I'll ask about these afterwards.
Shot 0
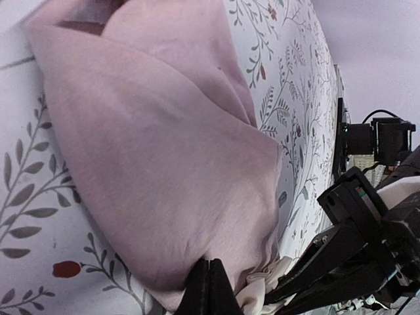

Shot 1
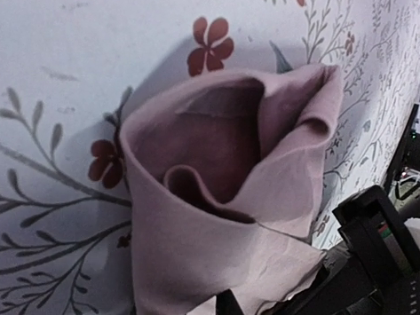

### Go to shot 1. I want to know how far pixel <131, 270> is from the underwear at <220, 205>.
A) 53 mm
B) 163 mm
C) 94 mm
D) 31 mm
D

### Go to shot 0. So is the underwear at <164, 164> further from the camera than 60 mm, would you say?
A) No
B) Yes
B

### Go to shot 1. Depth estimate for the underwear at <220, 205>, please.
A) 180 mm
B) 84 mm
B

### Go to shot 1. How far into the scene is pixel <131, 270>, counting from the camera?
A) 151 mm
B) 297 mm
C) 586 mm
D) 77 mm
D

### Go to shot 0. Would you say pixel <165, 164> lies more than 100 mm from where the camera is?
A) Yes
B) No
B

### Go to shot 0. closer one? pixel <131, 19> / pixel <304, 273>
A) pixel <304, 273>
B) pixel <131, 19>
B

